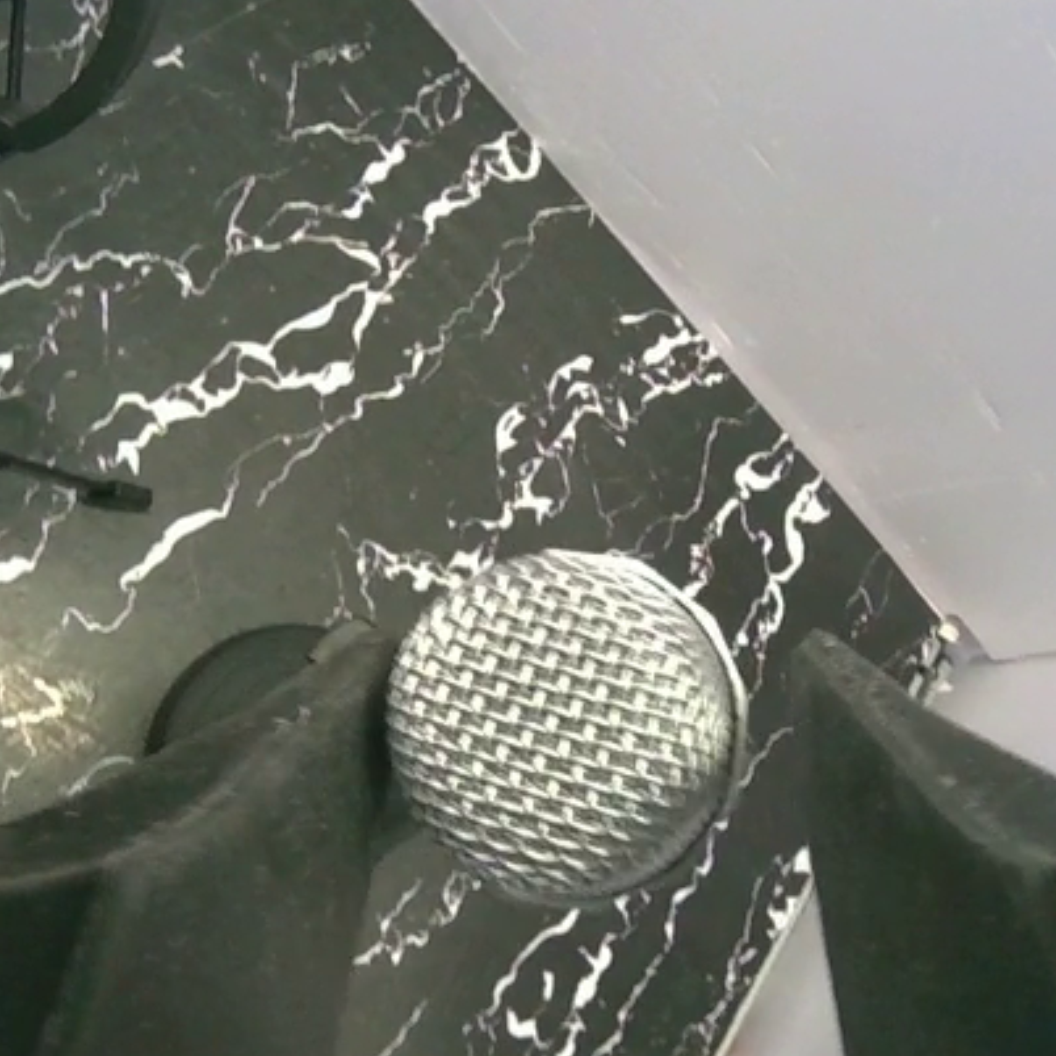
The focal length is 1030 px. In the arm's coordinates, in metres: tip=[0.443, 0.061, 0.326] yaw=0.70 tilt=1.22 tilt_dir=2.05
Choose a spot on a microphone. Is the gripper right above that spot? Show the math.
Microphone: pixel (568, 697)
Where the gripper would land: (592, 659)
Gap right in the picture ≈ -0.011 m
Gap up in the picture ≈ -0.008 m
Picture right, in the arm's axes = (cos(yaw), sin(yaw)) = (cos(0.70), sin(0.70)) = (0.765, 0.644)
Picture up, in the arm's axes = (-sin(yaw), cos(yaw)) = (-0.644, 0.765)
Move = gap right * picture right + gap up * picture up = -0.011 * (0.765, 0.644) + (-0.008) * (-0.644, 0.765) = (-0.003, -0.013) m
Goal = tip + move = (0.443, 0.061) + (-0.003, -0.013) = (0.440, 0.048) m
Distance to move = sqrt((-0.003)^2 + (-0.013)^2) = 0.013 m
Lined up (within 0.02 m)? 0.013 < 0.02, so yes
